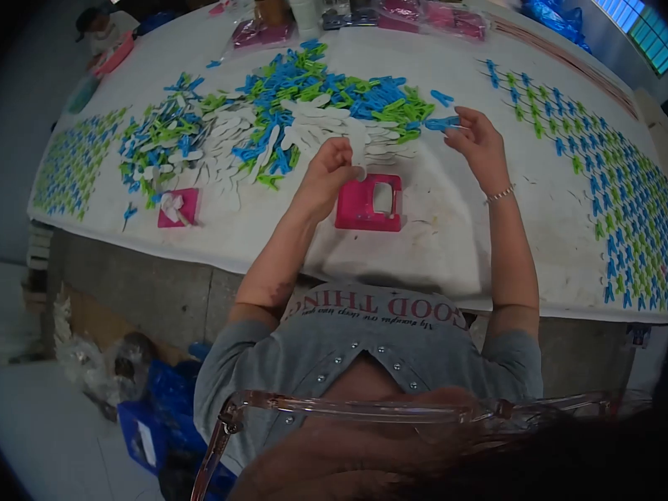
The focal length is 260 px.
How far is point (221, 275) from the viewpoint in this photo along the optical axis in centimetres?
129.1

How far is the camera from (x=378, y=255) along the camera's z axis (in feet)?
1.45

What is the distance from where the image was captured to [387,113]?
1.510ft

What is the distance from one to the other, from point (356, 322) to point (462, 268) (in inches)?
10.23

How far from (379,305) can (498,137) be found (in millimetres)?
284

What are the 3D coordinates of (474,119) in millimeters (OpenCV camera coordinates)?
(195, -188, 290)

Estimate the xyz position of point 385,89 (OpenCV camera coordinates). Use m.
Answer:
(0.106, -0.344, 0.463)

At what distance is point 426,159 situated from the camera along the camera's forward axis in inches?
18.14

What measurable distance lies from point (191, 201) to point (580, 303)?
92.9cm

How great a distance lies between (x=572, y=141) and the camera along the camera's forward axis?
0.41 meters

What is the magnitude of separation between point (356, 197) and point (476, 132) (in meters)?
0.23

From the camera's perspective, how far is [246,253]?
524 mm

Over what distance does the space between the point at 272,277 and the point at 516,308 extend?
372 millimetres

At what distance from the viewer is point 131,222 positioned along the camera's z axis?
0.56m

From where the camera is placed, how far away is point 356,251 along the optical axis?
44.7 centimetres

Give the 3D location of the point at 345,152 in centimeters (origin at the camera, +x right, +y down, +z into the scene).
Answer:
(1.6, -14.2, 35.2)

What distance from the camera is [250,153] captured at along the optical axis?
0.49m

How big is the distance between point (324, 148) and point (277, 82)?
29.7cm
